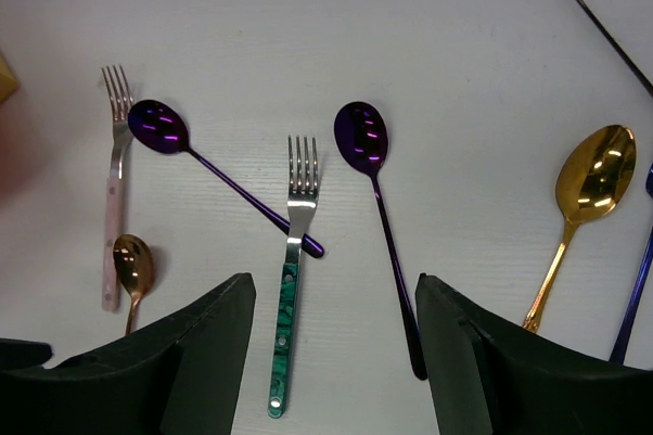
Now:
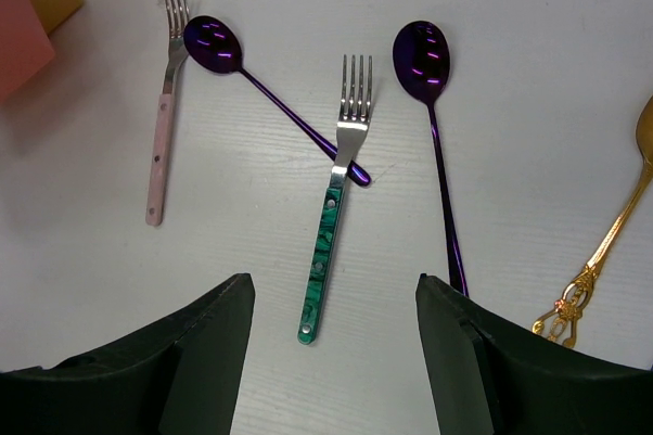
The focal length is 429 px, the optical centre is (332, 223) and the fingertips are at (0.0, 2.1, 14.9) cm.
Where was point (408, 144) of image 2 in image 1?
[356, 215]
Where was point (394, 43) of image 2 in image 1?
[334, 123]
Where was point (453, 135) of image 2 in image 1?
[397, 205]
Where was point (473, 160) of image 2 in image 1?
[417, 226]
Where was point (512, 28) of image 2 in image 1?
[440, 103]
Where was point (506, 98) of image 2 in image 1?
[441, 167]
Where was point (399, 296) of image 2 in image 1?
[363, 362]
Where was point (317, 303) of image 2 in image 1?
[284, 376]
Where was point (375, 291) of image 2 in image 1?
[339, 359]
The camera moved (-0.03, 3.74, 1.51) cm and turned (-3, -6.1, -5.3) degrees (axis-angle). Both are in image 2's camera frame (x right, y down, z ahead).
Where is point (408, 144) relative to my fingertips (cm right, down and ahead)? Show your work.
In image 1: (356, 215)
Lens distortion: small
With the camera's turn undone = (356, 215) rotated by (3, 6.1, 5.3) degrees = (404, 197)
Parallax in y = 197 - 144 = 53 px
Pixels from centre = 197 - 223 = -26 px
Depth = (focal length × move down - pixels from centre × move ahead) / parallax = (429 × 3.74 - (-26) × 1.51) / 53 = (1604.46 - (-39.26)) / 53 = 1643.72 / 53 = 31.0 cm
Right of the camera = (x - centre x) × depth / focal length = (408 - 332) × 31.0 / 429 = 5.5 cm
Down from the camera = (y - centre y) × depth / focal length = (144 - 223) × 31.0 / 429 = -5.7 cm
From the fingertips = (right, down, depth) - fingertips = (5.5, -5.7, 31.0) - (0.0, 2.1, 14.9) = (5.5, -7.8, 16.1) cm
Would the fingertips close on that exact spot? no
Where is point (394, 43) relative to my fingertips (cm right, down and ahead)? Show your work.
In image 1: (334, 123)
Lens distortion: small
With the camera's turn undone = (334, 123) rotated by (3, 6.1, 5.3) degrees = (391, 101)
Parallax in y = 101 - 43 = 58 px
Pixels from centre = 101 - 223 = -122 px
Depth = (focal length × move down - pixels from centre × move ahead) / parallax = (429 × 3.74 - (-122) × 1.51) / 58 = (1604.46 - (-184.22)) / 58 = 1788.68 / 58 = 30.8 cm
Right of the camera = (x - centre x) × depth / focal length = (394 - 332) × 30.8 / 429 = 4.5 cm
Down from the camera = (y - centre y) × depth / focal length = (43 - 223) × 30.8 / 429 = -12.9 cm
From the fingertips = (right, down, depth) - fingertips = (4.5, -12.9, 30.8) - (0.0, 2.1, 14.9) = (4.5, -15.0, 15.9) cm
Would the fingertips close on that exact spot? no
